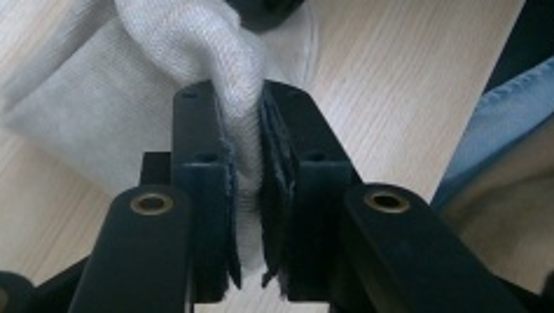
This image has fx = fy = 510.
The sock near (174, 47) lies at roughly 8.6 cm from the camera.
The distance from the camera to the spot at pixel (319, 286) comes out to 8.4 cm.
The distance between the lens and the spot at pixel (148, 36) is 8.5 cm.
The sock near (174, 47) lies at a distance from the spot at pixel (167, 241) of about 3.7 cm.
The photo places the spot at pixel (171, 260) at a depth of 6.2 cm.
